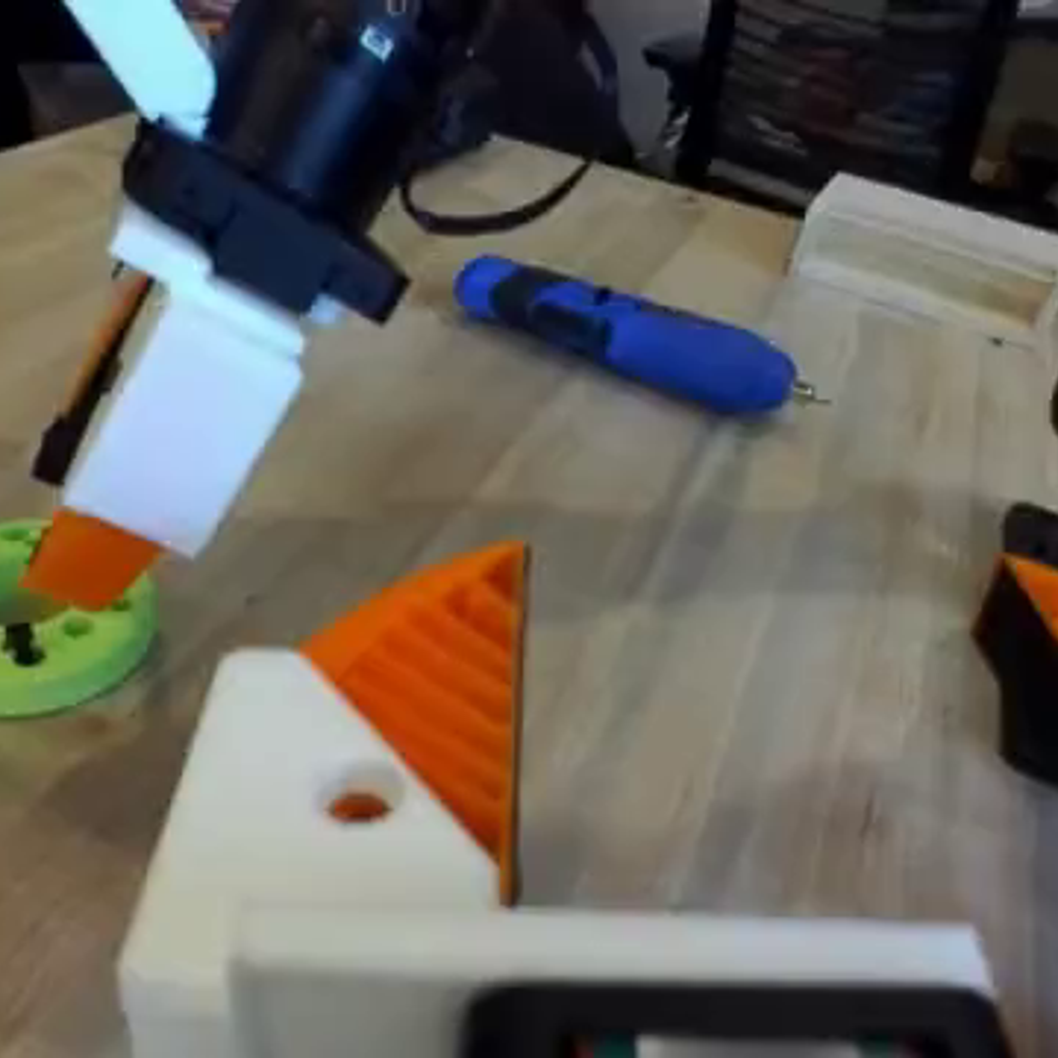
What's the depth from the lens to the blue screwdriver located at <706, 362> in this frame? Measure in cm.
Maybe 58.3 centimeters.
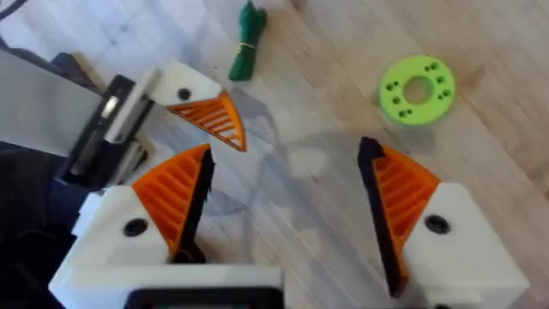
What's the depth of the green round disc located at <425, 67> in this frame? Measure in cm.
Maybe 39.3 centimeters.
